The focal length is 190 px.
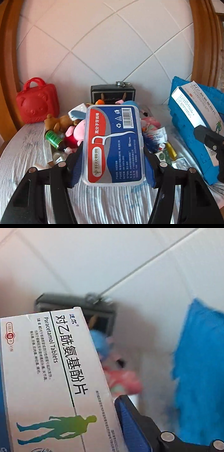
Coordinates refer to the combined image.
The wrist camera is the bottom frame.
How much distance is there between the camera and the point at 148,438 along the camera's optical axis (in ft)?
0.26

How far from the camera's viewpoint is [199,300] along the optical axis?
50.7 centimetres

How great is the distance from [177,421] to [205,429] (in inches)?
8.65

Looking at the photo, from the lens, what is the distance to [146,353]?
813mm

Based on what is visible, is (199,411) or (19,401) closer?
(19,401)

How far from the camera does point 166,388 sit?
0.63m

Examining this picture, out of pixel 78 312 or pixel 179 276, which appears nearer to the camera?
pixel 78 312

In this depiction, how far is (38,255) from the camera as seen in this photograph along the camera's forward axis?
25.47 inches

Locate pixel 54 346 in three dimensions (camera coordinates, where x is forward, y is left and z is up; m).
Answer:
(0.118, 0.035, -0.004)

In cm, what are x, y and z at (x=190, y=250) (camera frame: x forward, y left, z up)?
(69.2, -34.2, 35.3)

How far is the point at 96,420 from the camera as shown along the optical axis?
3.91 inches

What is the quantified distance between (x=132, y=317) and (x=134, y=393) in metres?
0.37

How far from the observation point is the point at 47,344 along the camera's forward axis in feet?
0.38

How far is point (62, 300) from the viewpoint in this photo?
660 mm

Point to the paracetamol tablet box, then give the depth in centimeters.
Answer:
(56, 398), 9.9 centimeters

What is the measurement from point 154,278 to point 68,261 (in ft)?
1.10

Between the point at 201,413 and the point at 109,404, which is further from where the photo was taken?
the point at 201,413

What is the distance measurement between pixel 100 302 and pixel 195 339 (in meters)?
0.37
